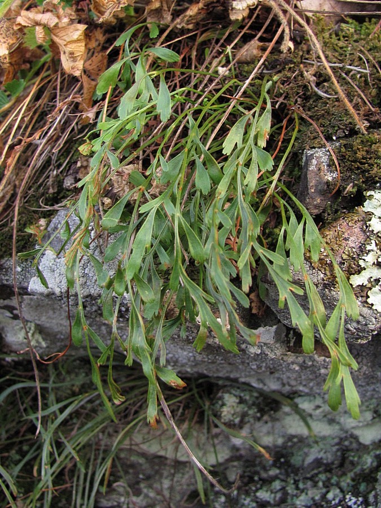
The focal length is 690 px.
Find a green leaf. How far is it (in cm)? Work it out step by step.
Pixel: (99, 382)
Opposite edges: (86, 336), (115, 422)
Apparent size = sqrt((115 - 86)^2 + (422 - 336)^2) = 91 px
Actual size ≈ 3.2 cm
Depth = focal length * actual size / apparent size = 690 * 3.2 / 91 = 24.3 cm
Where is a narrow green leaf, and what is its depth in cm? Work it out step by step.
Pixel: (140, 245)
Opposite edges: (127, 279), (154, 209)
Apparent size = sqrt((154 - 127)^2 + (279 - 209)^2) = 75 px
Actual size ≈ 2.4 cm
Depth = focal length * actual size / apparent size = 690 * 2.4 / 75 = 22.1 cm
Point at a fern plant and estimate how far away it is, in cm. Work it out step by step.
Pixel: (193, 223)
Opposite edges: (128, 31), (334, 409)
Apparent size = sqrt((334 - 128)^2 + (409 - 31)^2) = 430 px
Actual size ≈ 14.7 cm
Depth = focal length * actual size / apparent size = 690 * 14.7 / 430 = 23.6 cm
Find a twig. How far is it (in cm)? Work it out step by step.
Pixel: (190, 452)
Opposite edges: (160, 392), (226, 493)
Apparent size = sqrt((226 - 160)^2 + (493 - 392)^2) = 121 px
Actual size ≈ 4.1 cm
Depth = focal length * actual size / apparent size = 690 * 4.1 / 121 = 23.4 cm
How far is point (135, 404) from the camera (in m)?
0.316
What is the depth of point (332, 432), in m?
0.301
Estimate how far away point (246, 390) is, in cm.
31.2
